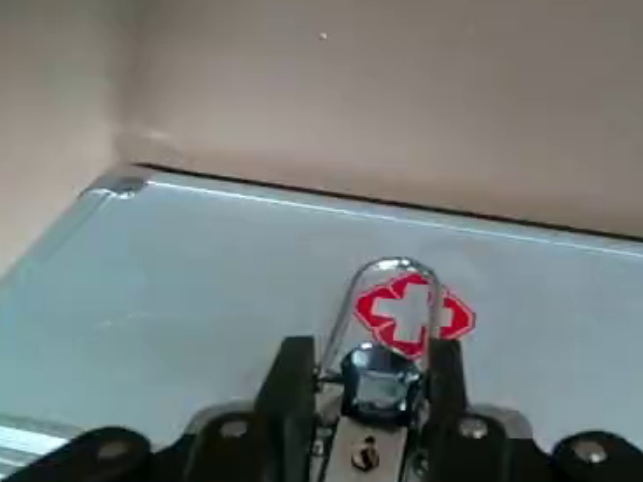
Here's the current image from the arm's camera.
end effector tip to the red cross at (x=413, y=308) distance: 0.037 meters
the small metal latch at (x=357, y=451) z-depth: 0.143 meters
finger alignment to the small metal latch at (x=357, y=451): left: 0.003 meters / down: 0.010 meters
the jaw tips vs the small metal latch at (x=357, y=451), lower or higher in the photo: higher
